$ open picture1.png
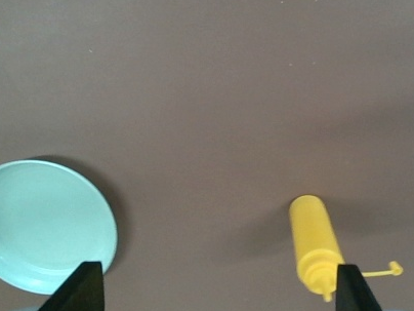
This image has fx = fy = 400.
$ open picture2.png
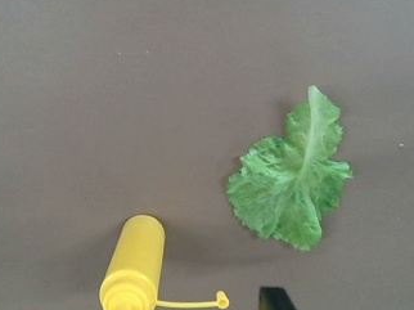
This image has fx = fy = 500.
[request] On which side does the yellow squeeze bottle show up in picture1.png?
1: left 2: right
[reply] 2: right
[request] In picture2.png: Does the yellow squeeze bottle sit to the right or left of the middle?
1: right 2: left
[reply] 2: left
